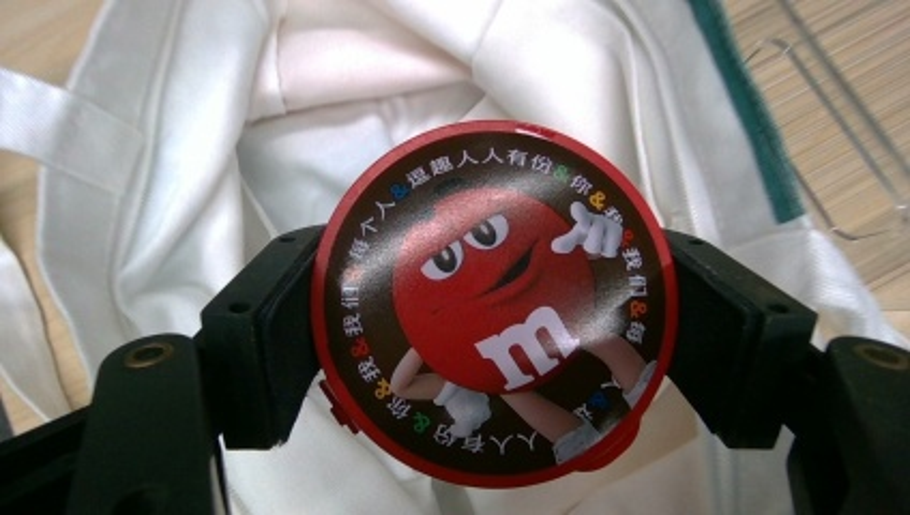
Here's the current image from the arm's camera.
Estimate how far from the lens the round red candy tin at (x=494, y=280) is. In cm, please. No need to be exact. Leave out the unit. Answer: 8
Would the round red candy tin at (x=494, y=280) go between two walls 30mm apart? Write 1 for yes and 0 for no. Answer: 0
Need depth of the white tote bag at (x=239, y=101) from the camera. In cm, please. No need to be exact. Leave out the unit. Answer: 19
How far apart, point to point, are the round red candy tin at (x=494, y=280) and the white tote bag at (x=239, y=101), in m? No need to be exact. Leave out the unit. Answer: 0.16
